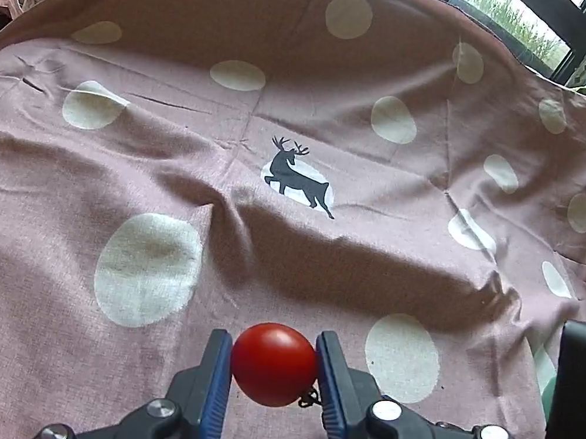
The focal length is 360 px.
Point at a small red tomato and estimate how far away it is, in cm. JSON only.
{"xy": [275, 366], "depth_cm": 10.6}
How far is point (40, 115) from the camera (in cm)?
24.4
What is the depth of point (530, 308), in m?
0.301
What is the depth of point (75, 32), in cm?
34.4
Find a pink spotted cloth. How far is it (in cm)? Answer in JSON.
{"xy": [47, 245], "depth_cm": 18.4}
